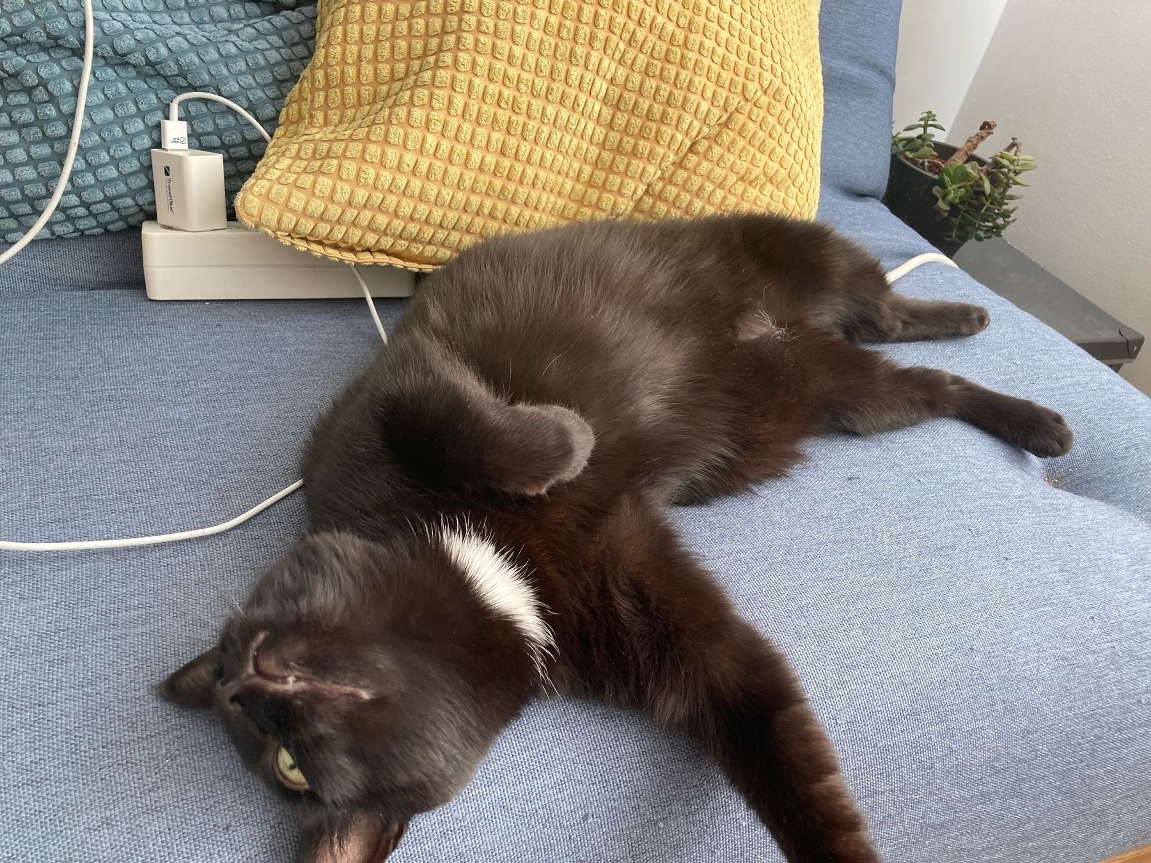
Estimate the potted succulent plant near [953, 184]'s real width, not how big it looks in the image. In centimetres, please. About 12.7cm
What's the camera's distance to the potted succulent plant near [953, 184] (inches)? About 29.8in
